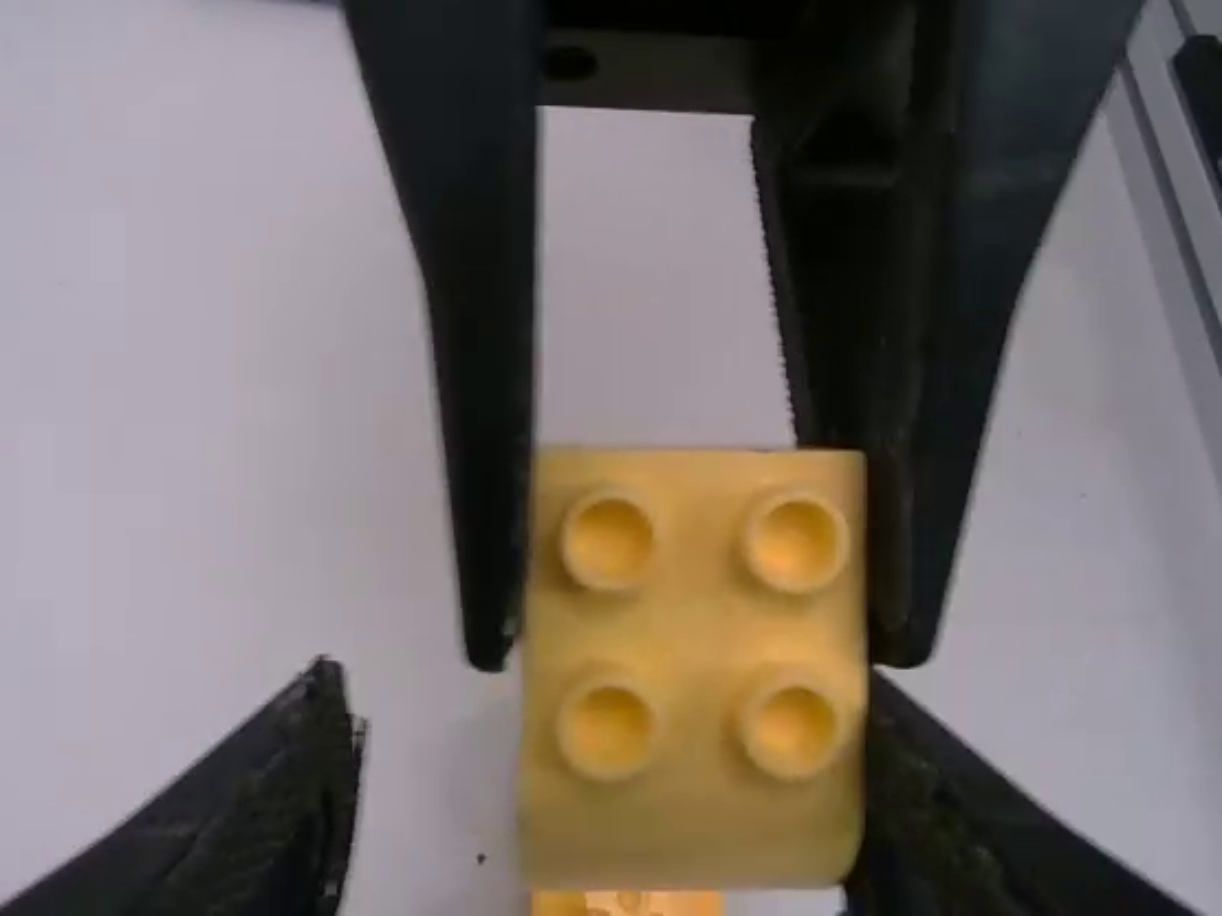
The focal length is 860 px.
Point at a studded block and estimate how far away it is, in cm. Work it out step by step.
Position in the image: (692, 677)
Endpoints: (522, 676), (868, 682)
Size in the image = √((868 - 522)² + (682 - 676)²) = 346 px
Real size ≈ 3.2 cm
Depth = focal length × real size / size in the image = 860 × 3.2 / 346 = 8.0 cm
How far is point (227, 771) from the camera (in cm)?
7.0
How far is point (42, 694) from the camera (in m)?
0.262
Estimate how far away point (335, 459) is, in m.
0.309
